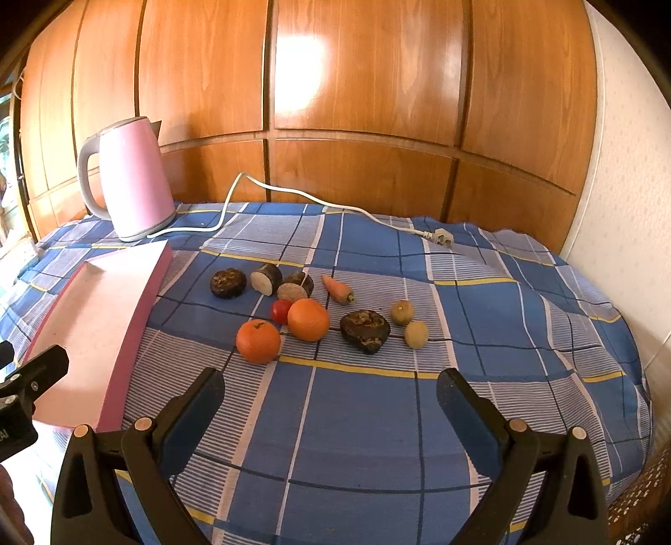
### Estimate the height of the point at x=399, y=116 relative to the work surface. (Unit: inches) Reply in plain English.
It's 8.3 inches up.

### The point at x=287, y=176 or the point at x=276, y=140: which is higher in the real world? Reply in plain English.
The point at x=276, y=140 is higher.

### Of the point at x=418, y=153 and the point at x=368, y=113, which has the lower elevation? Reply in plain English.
It's the point at x=418, y=153.

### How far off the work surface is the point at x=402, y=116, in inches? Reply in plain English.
It's 8.3 inches up.

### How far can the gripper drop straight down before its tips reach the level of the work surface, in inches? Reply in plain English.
The tips are 3.1 inches up.

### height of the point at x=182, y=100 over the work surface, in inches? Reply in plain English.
It's 10.3 inches up.

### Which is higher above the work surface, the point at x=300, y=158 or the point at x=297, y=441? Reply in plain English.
It's the point at x=300, y=158.

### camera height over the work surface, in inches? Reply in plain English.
It's 7.4 inches up.

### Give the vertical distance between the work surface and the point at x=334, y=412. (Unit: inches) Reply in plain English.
Its height is 0.0 inches.

